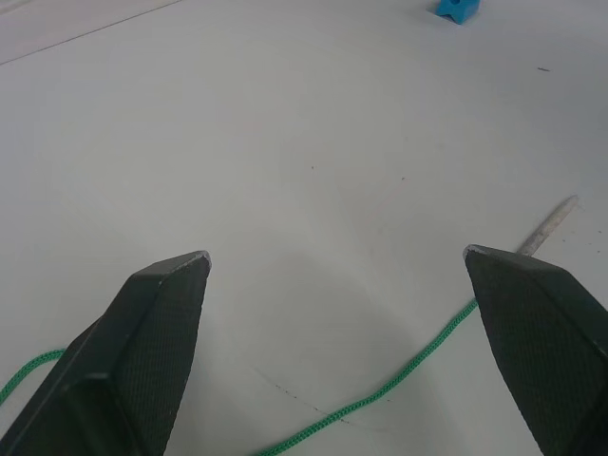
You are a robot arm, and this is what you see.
Query: Camera-to-spot at (495, 311) range? Report lengths in inches. No need to be exact.
Result: 3 in
Query: What's the depth of the spot at (355, 389) in this frame? Report lengths in inches. No need to be exact.
Result: 5 in
Query: Can you tell how far the spot at (381, 389) is from the camera? Report lengths in inches. No need to be exact.
Result: 5 in
Query: camera to the spot at (177, 271) distance pls
Report lengths in inches. No need to be exact.
Result: 3 in
Query: From where this photo was taken, how far away is the spot at (264, 442)? Report lengths in inches. No need to be exact.
Result: 5 in
Query: Camera-to-spot at (524, 275) range? Report lengths in inches. No need to be exact.
Result: 3 in
